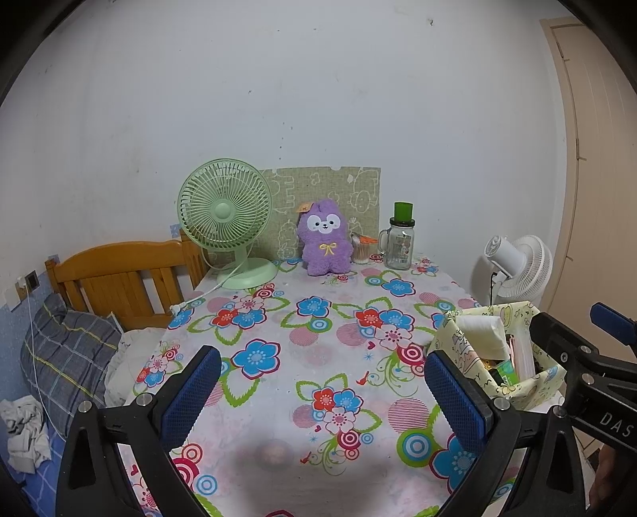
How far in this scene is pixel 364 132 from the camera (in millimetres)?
642

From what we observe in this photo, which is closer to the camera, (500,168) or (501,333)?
(501,333)

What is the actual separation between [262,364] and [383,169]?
2.126ft

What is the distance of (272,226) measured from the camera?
743mm

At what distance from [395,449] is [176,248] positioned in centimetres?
78.2

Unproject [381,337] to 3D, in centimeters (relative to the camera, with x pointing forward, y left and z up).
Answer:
(42.7, -10.9, -10.7)

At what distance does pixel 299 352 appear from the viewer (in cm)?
40.0

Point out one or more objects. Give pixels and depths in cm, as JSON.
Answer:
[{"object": "green desk fan", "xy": [225, 219], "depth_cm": 49.1}, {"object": "wooden headboard", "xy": [120, 275], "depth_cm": 69.7}, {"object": "yellow paper-covered box", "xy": [514, 346], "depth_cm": 27.5}, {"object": "purple plush rabbit", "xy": [325, 239], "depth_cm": 65.1}, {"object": "green lid", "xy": [403, 212], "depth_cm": 62.4}, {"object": "flowered table", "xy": [303, 358], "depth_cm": 39.0}]

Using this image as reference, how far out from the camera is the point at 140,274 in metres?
0.73

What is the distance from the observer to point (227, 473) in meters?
0.20

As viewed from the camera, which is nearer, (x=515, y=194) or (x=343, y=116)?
(x=343, y=116)

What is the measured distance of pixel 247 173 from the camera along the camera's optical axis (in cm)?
47.6

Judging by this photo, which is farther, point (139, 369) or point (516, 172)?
point (516, 172)

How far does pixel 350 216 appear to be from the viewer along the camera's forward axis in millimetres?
755

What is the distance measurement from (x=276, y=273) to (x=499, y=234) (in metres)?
0.90

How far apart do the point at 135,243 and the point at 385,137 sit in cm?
89.6

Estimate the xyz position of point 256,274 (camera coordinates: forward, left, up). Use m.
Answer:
(0.643, 0.173, 0.010)

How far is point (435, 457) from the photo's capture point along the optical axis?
210mm
